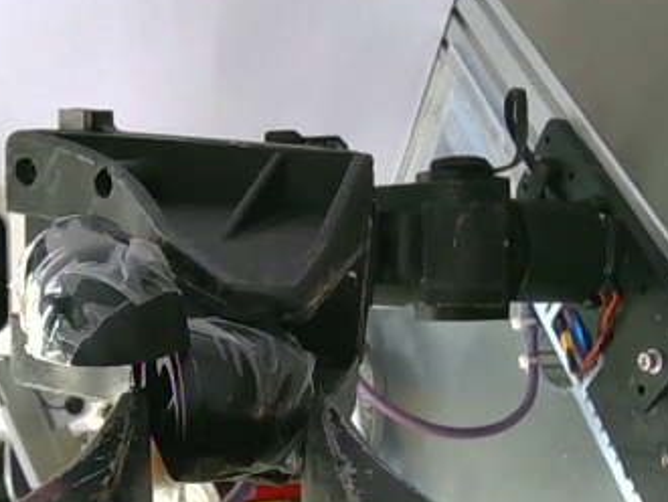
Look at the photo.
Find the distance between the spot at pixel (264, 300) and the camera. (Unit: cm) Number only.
13
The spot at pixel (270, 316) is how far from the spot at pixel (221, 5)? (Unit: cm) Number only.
59
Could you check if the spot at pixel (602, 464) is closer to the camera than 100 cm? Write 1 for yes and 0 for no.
1
